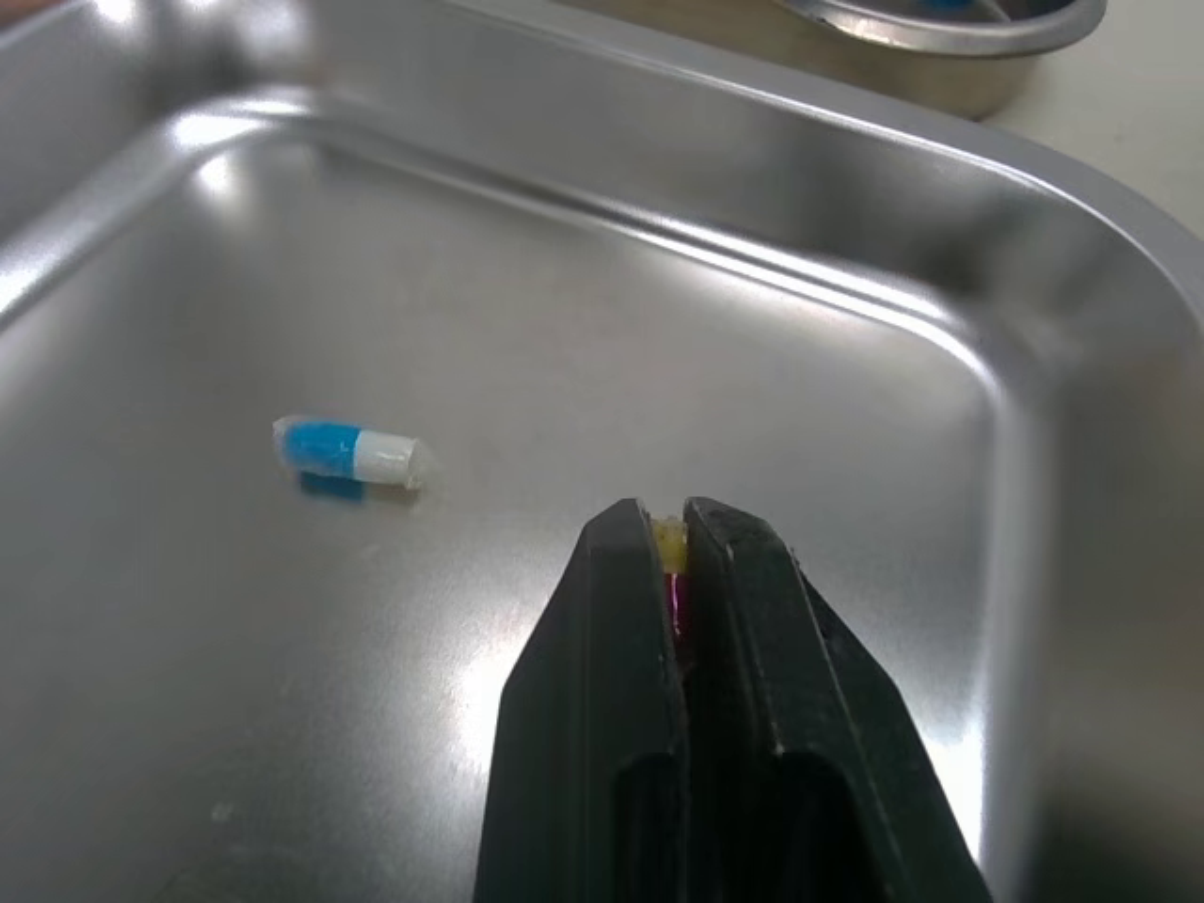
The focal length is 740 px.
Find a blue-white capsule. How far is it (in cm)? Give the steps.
Location: (311, 446)
Opposite edges: (275, 440), (431, 466)
Span in the image = sqrt((431 - 275)^2 + (466 - 440)^2) = 158 px
Physical span: about 2.3 cm
Depth = focal length * physical span / span in the image = 740 * 2.3 / 158 = 10.8 cm
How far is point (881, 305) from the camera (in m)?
0.134
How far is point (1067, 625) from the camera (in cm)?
9.5
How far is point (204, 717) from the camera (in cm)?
8.8
